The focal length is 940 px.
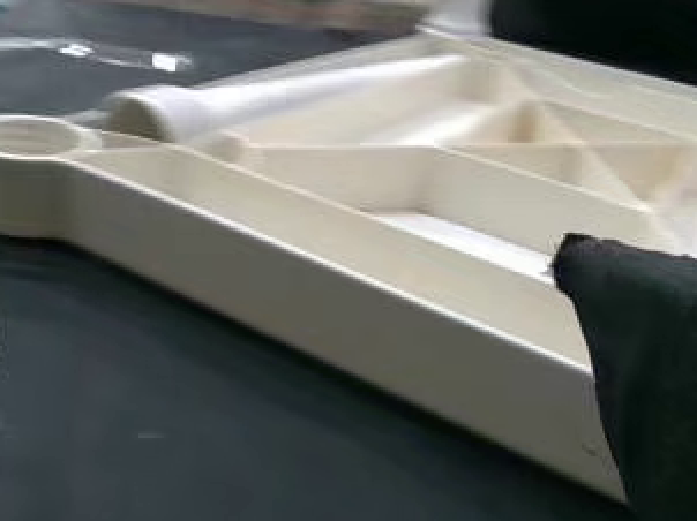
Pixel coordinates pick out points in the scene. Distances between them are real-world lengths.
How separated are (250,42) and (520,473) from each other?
1.829ft

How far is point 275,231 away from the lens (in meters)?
0.36

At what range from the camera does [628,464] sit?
9.6 cm

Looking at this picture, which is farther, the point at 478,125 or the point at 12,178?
the point at 478,125

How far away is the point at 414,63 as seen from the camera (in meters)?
0.62

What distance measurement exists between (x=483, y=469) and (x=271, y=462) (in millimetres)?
62

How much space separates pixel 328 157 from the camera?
0.41 metres

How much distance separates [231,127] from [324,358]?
149mm

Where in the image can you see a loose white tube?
(250, 104)

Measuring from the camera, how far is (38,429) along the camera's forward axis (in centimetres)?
25.7

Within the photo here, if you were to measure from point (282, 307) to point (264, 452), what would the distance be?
61 mm

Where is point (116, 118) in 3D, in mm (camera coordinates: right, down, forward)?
(-102, -63, 405)

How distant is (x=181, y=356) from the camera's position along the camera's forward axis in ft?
1.01

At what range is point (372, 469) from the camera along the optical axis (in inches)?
10.72

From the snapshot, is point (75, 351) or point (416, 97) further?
point (416, 97)

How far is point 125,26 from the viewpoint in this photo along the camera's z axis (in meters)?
0.74

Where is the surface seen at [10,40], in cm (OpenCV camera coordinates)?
(-24.0, -15.7, 63.8)

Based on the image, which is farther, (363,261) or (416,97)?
(416,97)
